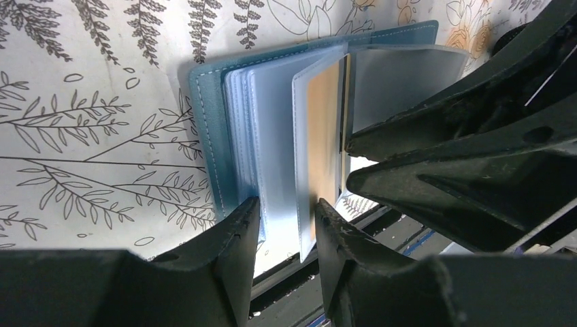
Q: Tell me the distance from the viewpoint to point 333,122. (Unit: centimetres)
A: ~14.9 cm
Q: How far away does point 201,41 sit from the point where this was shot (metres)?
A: ~0.110 m
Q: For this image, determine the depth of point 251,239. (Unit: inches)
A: ~4.4 in
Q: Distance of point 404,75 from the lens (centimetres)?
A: ~15.9 cm
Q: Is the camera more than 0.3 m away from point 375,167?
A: no
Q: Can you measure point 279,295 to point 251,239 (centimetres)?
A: ~11.9 cm
